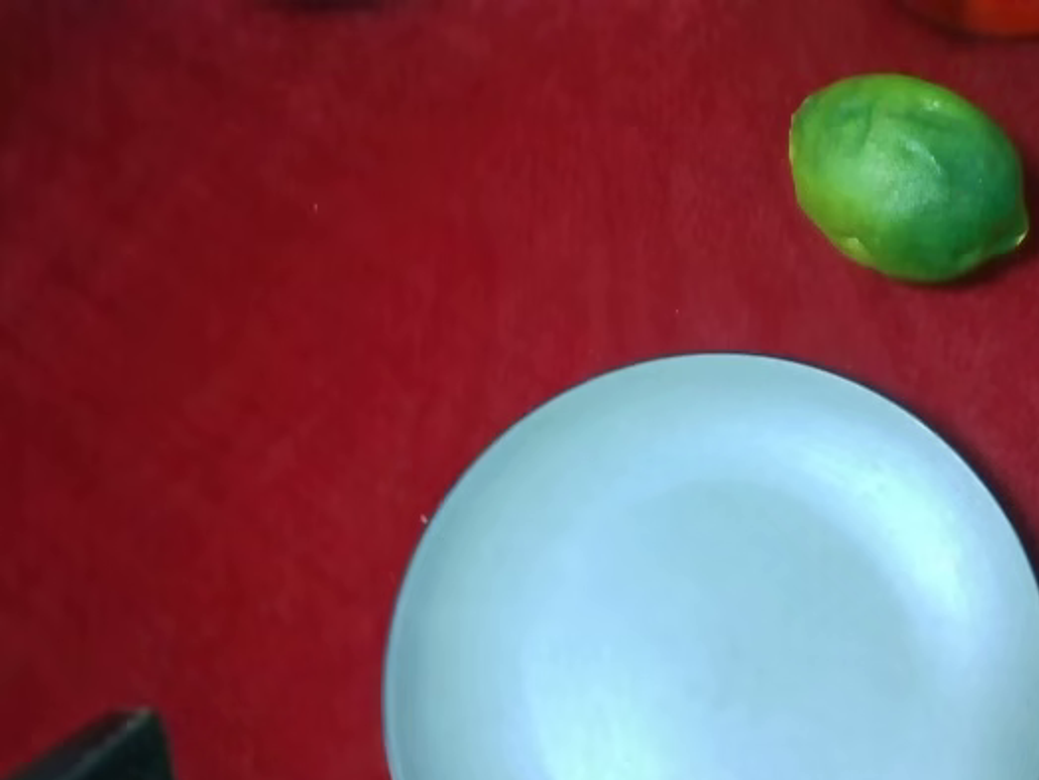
How much jaw opening does the lemon require? In cm, please.
7.7

For this image, determine the depth of the lemon. In cm, please.
40.8

Based on this photo, what's the distance between the red cloth seen at (x=310, y=247) and the lemon seen at (x=905, y=173)? In cm, please.
24.0

What is the distance between the camera and the grey-white plate? In cm, please.
42.2

